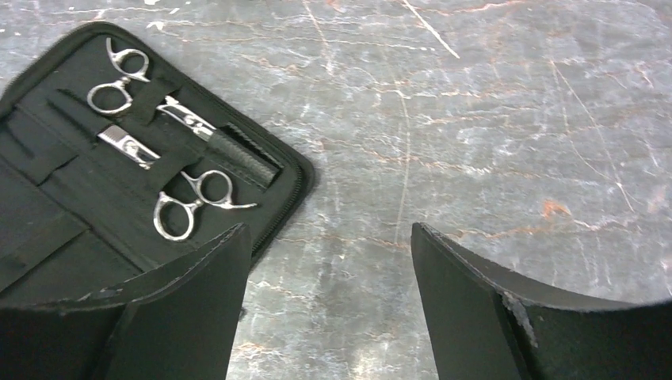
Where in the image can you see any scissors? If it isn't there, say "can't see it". (190, 207)
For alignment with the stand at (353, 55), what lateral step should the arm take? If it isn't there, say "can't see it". can't see it
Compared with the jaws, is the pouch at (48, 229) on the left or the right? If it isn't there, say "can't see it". left
